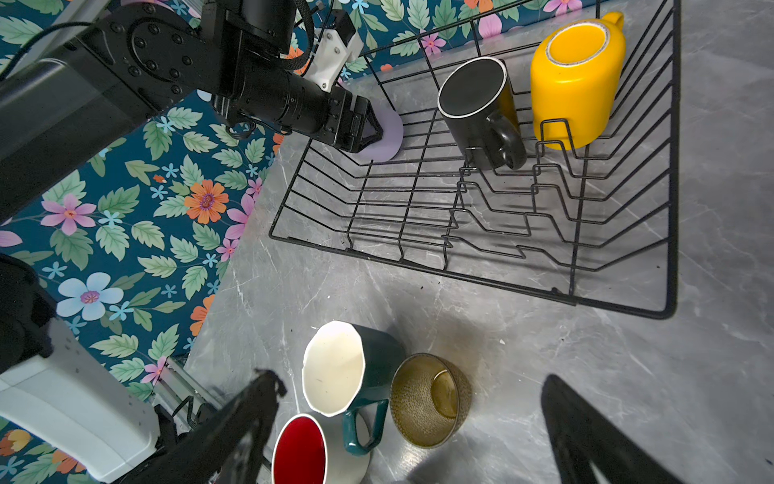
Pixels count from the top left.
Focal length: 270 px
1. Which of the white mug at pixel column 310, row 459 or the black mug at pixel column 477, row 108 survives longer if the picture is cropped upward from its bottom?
the black mug
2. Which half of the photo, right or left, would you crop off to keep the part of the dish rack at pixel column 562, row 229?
left
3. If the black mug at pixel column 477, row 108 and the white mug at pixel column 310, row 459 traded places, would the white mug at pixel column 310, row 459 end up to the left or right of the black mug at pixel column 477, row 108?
right
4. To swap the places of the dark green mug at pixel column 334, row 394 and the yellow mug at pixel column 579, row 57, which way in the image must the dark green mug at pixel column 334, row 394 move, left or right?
right
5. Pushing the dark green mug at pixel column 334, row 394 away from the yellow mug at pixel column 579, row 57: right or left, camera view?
left
